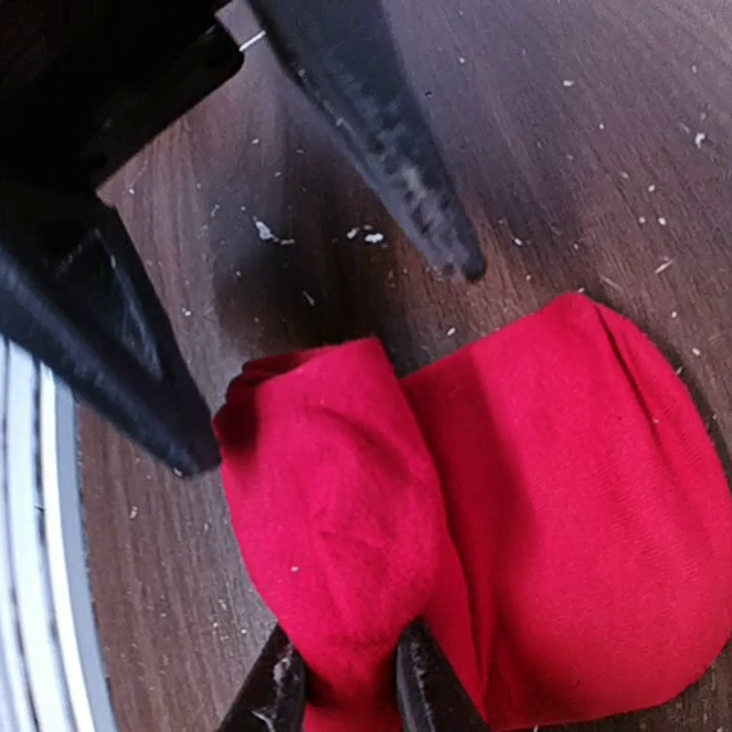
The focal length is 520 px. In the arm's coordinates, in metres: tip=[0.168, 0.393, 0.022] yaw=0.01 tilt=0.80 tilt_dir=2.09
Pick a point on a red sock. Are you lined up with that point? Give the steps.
Red sock: pixel (525, 494)
Going straight down, the gripper lands at: (387, 622)
Offset right in the image ≈ 0.032 m
Offset up in the image ≈ 0.028 m
Image right, in the arm's axes = (cos(yaw), sin(yaw)) = (cos(0.01), sin(0.01)) = (1.000, 0.010)
Image up, in the arm's axes = (-sin(yaw), cos(yaw)) = (-0.010, 1.000)
Move = offset right · image right + offset up · image up = 0.032 · (1.000, 0.010) + 0.028 · (-0.010, 1.000) = (0.032, 0.028) m
Target = tip + move = (0.168, 0.393) + (0.032, 0.028) = (0.200, 0.421) m
Length of the move = √(0.032² + 0.028²) = 0.043 m
Lined up (within 0.02 m)? 0.043 ≥ 0.02, so no
